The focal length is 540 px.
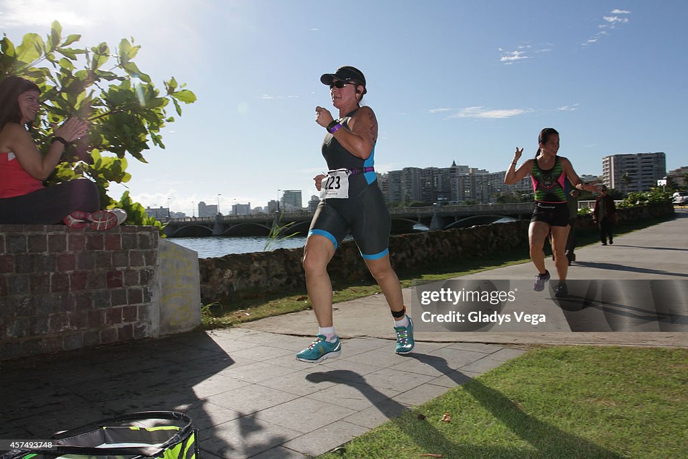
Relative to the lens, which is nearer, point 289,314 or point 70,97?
point 70,97

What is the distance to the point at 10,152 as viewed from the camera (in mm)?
3865

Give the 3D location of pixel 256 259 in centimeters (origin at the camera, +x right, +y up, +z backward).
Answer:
(-121, -41, -742)

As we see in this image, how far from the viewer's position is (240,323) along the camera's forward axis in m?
5.38

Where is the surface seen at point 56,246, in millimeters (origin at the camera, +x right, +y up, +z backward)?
(-2197, -128, -4090)

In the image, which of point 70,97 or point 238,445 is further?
point 70,97

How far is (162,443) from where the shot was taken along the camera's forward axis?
183 centimetres

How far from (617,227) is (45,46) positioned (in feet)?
74.5

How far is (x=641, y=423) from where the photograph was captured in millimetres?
2363

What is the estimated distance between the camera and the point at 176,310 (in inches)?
192

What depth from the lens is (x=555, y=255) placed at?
6.08 meters

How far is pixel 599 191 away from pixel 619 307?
6.06 feet

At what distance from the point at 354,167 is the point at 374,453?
2.10 m

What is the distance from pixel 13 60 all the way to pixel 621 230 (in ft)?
70.0

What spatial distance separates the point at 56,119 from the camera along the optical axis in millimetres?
5027

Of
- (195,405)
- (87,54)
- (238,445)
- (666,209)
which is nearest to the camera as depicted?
(238,445)

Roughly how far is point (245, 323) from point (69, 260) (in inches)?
72.1

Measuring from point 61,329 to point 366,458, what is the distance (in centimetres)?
300

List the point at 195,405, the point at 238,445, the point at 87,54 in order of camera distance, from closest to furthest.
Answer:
the point at 238,445
the point at 195,405
the point at 87,54

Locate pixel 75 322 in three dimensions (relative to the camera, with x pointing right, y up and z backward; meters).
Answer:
(-2.10, -0.73, -4.19)

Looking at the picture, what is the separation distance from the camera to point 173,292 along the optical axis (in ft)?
15.9

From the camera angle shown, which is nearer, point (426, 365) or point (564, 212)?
point (426, 365)

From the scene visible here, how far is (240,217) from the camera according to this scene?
2830 inches
